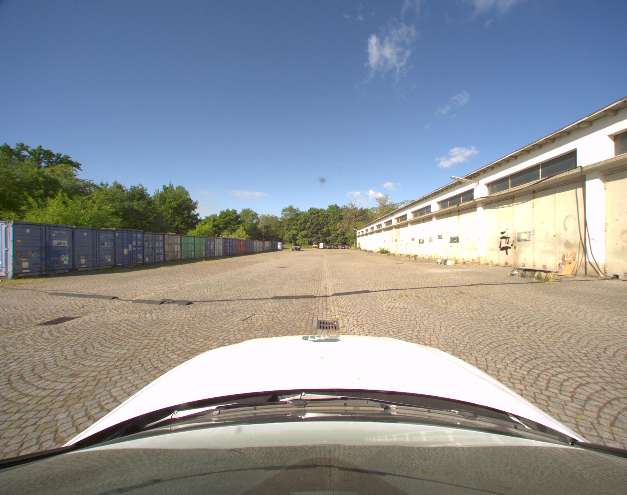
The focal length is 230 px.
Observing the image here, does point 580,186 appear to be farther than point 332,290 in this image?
Yes

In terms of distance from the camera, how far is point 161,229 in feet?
156

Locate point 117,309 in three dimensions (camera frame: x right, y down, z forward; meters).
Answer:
(-5.12, 1.62, 6.01)

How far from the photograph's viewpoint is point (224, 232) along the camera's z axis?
7832 centimetres

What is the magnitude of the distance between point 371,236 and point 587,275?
40.4 m

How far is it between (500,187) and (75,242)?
24.7 m

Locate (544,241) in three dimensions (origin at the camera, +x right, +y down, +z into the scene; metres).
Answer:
(9.98, -0.19, 10.32)

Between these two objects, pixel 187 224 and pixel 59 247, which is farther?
pixel 187 224

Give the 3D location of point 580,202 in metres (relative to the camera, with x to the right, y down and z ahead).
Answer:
(9.91, -1.64, 8.85)

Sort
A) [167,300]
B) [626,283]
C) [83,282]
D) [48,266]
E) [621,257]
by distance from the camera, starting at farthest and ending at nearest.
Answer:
[48,266]
[83,282]
[621,257]
[626,283]
[167,300]

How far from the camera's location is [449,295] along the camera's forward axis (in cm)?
642

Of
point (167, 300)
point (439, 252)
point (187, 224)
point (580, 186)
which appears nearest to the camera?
point (167, 300)

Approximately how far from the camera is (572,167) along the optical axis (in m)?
9.16

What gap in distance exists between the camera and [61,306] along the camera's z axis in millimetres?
6523

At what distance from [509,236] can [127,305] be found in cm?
1648

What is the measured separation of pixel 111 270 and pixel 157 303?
12.4 m

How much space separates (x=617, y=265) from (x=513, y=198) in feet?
16.9

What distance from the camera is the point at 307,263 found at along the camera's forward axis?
19209 mm

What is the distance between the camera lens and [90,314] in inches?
231

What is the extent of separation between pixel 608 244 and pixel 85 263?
23941 mm

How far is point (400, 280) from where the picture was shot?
9.40 metres

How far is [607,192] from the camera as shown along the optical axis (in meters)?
8.00

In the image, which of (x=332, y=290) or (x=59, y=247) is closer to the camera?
(x=332, y=290)
